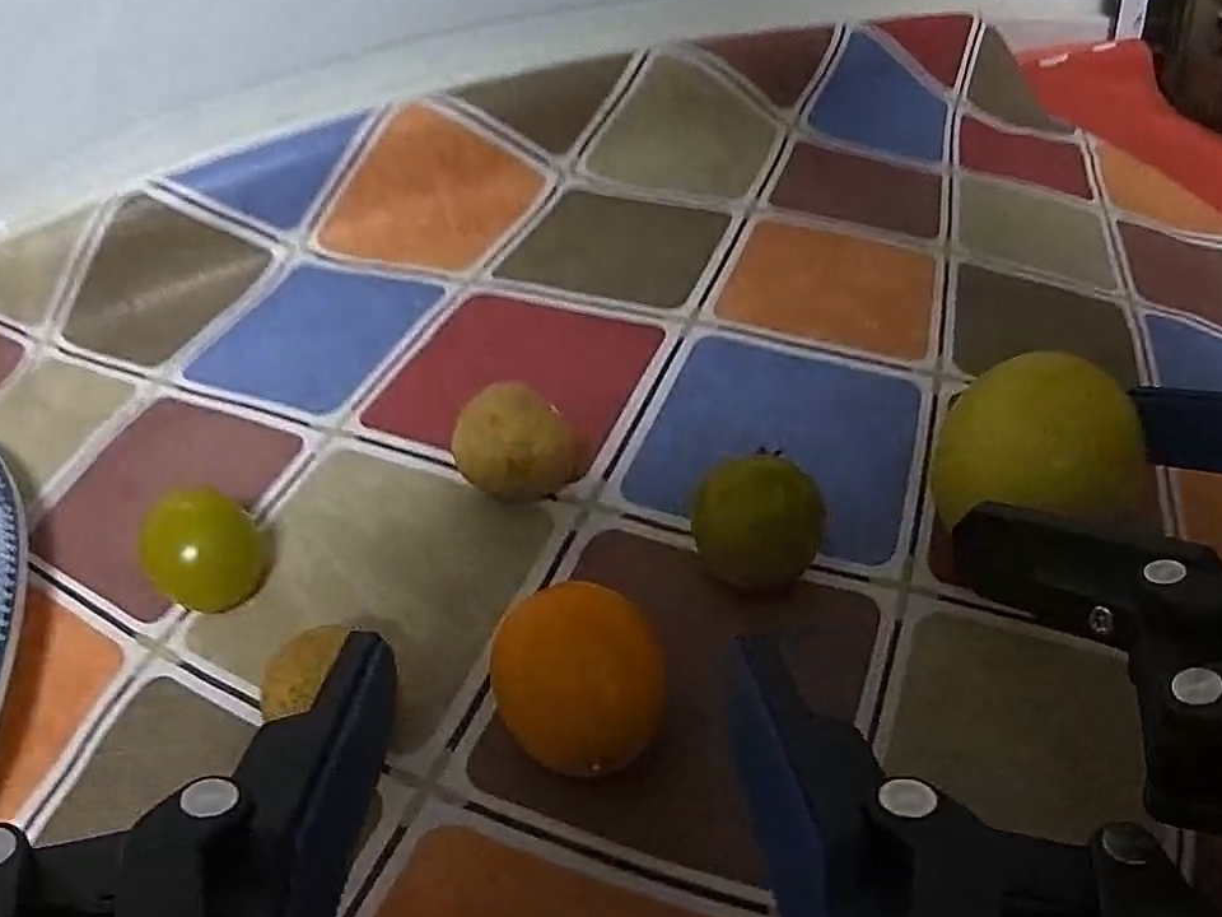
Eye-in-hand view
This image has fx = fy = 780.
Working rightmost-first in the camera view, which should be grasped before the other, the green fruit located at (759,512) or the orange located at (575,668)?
The green fruit
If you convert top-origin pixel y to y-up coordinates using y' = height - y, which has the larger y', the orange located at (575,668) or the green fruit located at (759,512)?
The green fruit
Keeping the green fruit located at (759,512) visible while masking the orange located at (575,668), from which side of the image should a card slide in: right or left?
Left
